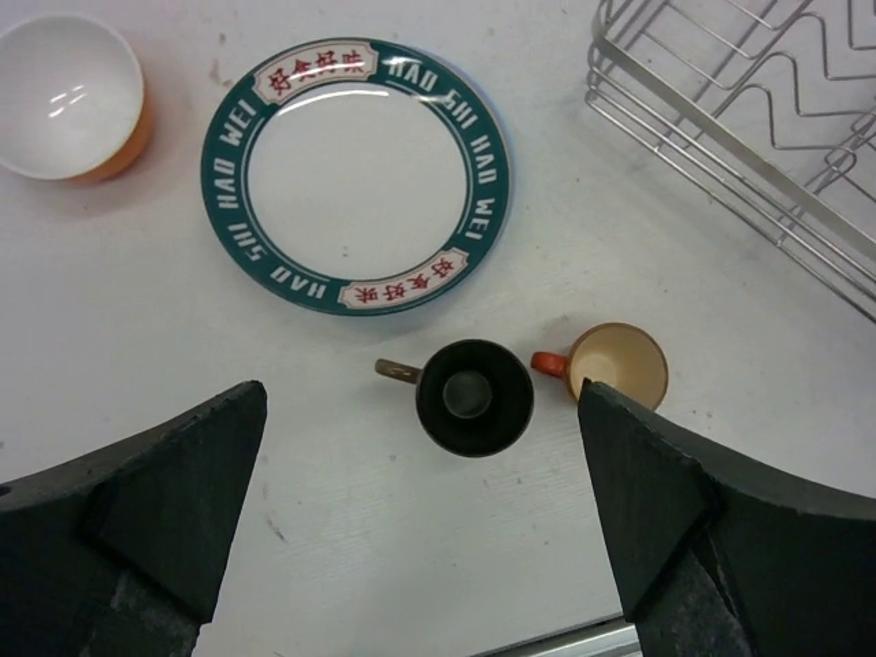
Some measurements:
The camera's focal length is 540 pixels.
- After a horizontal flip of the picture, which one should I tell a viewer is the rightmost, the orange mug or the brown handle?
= the brown handle
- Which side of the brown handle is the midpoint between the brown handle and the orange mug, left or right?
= right
